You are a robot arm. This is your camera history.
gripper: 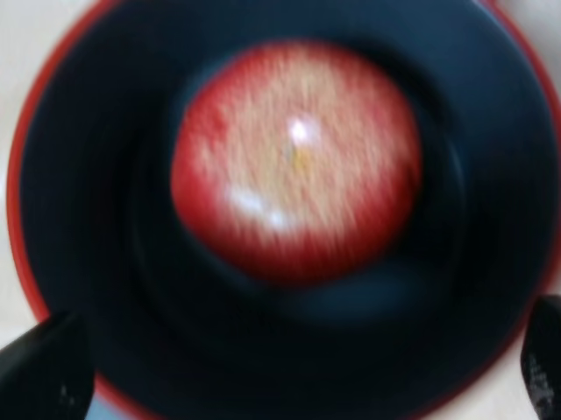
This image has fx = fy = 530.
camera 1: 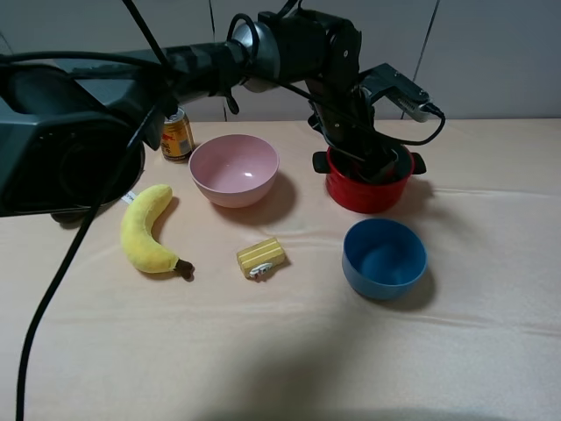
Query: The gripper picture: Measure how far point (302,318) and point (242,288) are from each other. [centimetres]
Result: Around 2.6 cm.
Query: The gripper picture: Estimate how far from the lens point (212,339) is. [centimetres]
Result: Around 20.7 cm.
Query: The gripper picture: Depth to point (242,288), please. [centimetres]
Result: Around 20.9 cm.
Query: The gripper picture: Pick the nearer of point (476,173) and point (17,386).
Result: Point (17,386).
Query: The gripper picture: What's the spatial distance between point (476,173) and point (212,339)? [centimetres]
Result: Around 11.9 cm.
